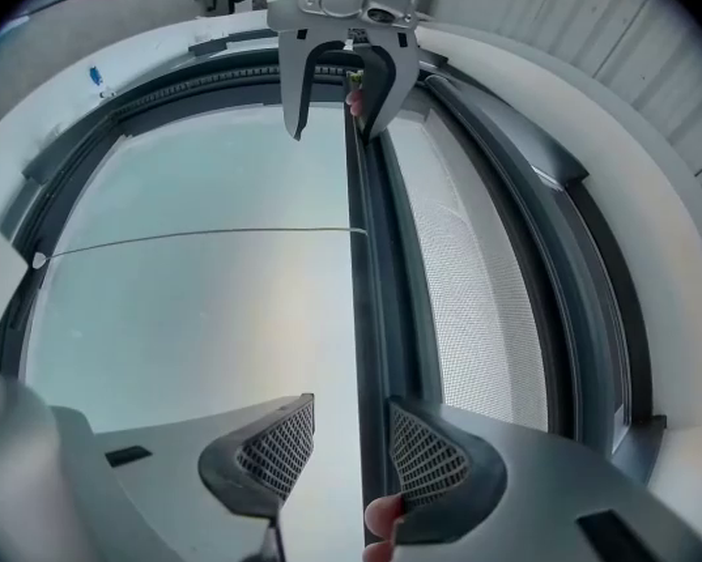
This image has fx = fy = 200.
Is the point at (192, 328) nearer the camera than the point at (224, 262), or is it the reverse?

point at (192, 328)

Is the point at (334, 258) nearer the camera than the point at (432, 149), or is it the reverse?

point at (334, 258)

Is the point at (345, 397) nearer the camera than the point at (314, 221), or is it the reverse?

point at (345, 397)

